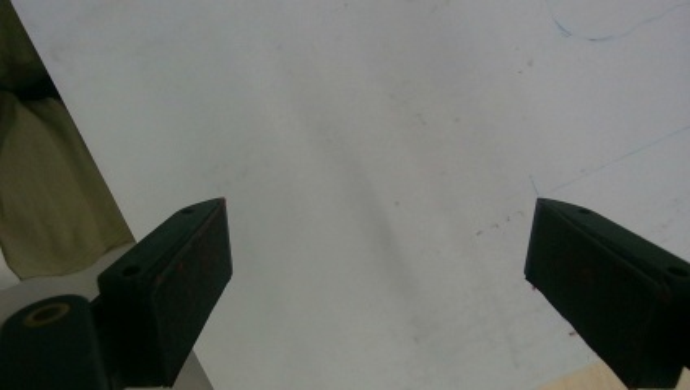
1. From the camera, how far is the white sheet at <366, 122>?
The white sheet at <366, 122> lies at roughly 8.8 in from the camera.
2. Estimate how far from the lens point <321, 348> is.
Seen from the camera, point <321, 348> lies at a depth of 9.4 in.
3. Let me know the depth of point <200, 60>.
The distance from the camera to point <200, 60> is 8.7 in.
